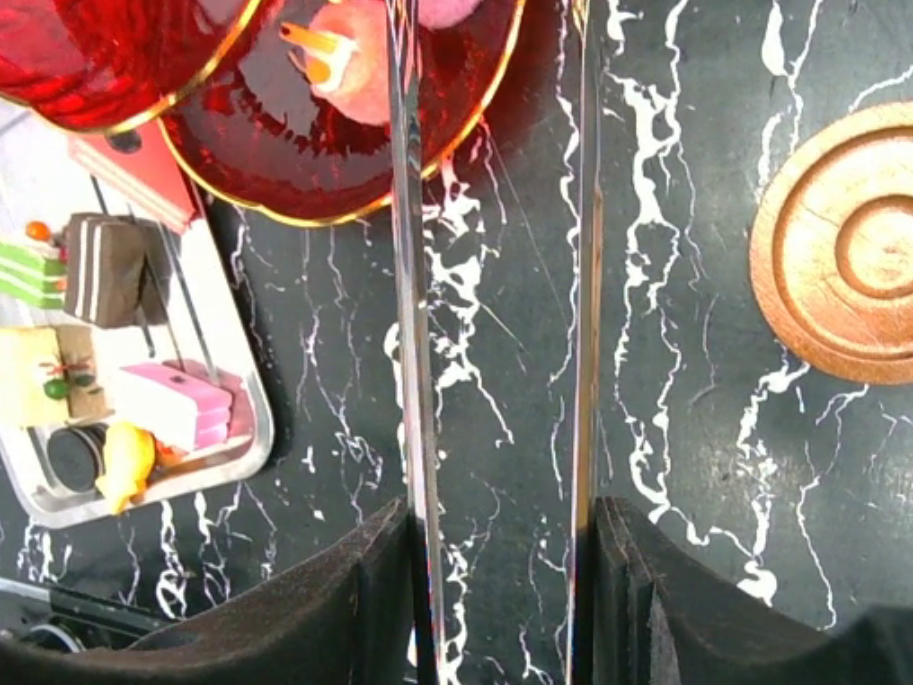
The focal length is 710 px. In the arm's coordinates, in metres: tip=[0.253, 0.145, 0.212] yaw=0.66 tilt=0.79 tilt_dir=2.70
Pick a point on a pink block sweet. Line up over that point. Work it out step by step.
Pink block sweet: pixel (160, 400)
Spot straight below the gripper: (694, 391)
Gap right in the picture ≈ -0.308 m
Gap up in the picture ≈ -0.020 m
Picture right, in the arm's axes = (cos(yaw), sin(yaw)) = (cos(0.66), sin(0.66)) = (0.790, 0.613)
Picture up, in the arm's axes = (-sin(yaw), cos(yaw)) = (-0.613, 0.790)
Move = gap right * picture right + gap up * picture up = -0.308 * (0.790, 0.613) + (-0.020) * (-0.613, 0.790) = (-0.231, -0.205) m
Target = tip + move = (0.253, 0.145) + (-0.231, -0.205) = (0.022, -0.060) m
Length of the move = sqrt((-0.231)^2 + (-0.205)^2) = 0.309 m
Already lined up (within 0.02 m)? 0.309 >= 0.02, so no
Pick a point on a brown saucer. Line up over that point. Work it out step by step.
Brown saucer: pixel (904, 232)
Spot straight below the gripper: (694, 391)
Gap right in the picture ≈ 0.082 m
Gap up in the picture ≈ 0.071 m
Picture right, in the arm's axes = (cos(yaw), sin(yaw)) = (cos(0.66), sin(0.66)) = (0.790, 0.613)
Picture up, in the arm's axes = (-sin(yaw), cos(yaw)) = (-0.613, 0.790)
Move = gap right * picture right + gap up * picture up = 0.082 * (0.790, 0.613) + 0.071 * (-0.613, 0.790) = (0.021, 0.106) m
Target = tip + move = (0.253, 0.145) + (0.021, 0.106) = (0.274, 0.251) m
Length of the move = sqrt(0.021^2 + 0.106^2) = 0.108 m
Already lined up (within 0.02 m)? 0.108 >= 0.02, so no
